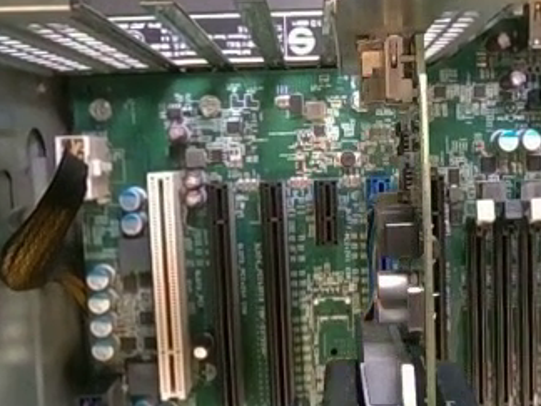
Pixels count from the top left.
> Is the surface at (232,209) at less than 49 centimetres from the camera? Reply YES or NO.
YES
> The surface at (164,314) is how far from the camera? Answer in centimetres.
The depth is 25.1 centimetres.
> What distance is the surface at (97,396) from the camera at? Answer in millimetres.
Roughly 244 millimetres from the viewpoint.
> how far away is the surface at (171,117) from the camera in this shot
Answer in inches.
Roughly 10.2 inches.
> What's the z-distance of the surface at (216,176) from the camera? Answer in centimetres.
25.9 centimetres.
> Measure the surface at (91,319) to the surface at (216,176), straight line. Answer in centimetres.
Best guess: 7.4 centimetres.
